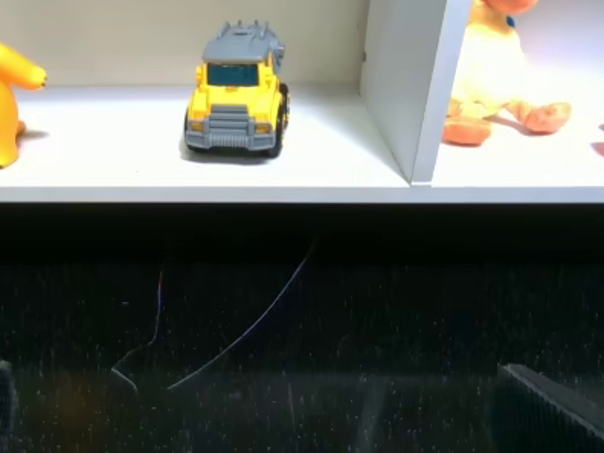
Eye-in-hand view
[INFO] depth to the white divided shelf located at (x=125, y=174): 304 mm
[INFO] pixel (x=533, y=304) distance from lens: 376 mm
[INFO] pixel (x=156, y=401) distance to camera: 271 mm
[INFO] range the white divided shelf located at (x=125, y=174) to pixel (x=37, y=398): 146 mm
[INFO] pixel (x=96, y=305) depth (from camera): 337 mm
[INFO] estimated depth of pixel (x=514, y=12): 370 mm
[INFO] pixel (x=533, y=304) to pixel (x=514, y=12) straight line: 202 mm
